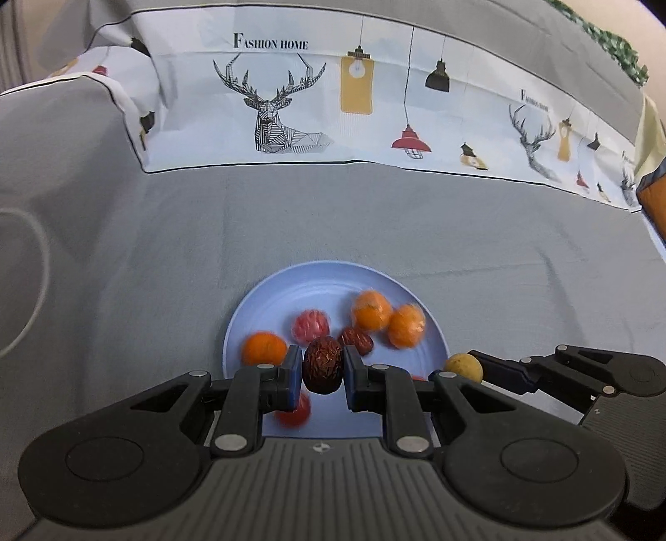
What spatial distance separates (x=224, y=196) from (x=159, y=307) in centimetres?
17.3

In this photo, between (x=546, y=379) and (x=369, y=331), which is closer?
(x=546, y=379)

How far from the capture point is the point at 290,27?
0.40 meters

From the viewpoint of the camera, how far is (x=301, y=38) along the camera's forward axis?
1.355 feet

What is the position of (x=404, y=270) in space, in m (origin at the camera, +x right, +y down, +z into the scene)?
(0.092, -0.009, 0.350)

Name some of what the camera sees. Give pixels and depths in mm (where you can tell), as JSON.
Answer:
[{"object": "yellow fruit", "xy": [464, 366]}, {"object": "light blue plate", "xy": [291, 291], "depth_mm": 293}, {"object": "wrinkled dark red date", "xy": [323, 364], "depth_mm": 137}]

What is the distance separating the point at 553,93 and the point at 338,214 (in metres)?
0.70

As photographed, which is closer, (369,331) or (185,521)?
(185,521)

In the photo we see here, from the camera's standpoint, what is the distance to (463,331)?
313 mm

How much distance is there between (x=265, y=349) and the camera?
23.8cm

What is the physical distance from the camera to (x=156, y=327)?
0.847ft

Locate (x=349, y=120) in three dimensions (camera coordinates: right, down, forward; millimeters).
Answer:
(43, -276, 495)

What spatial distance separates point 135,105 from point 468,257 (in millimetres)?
499

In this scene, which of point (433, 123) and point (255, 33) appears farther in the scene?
point (433, 123)

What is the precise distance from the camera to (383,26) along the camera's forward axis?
41.5cm

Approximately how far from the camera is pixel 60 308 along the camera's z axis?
18.1 cm

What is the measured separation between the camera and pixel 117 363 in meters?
0.23

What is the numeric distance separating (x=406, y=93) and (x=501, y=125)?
0.26 metres
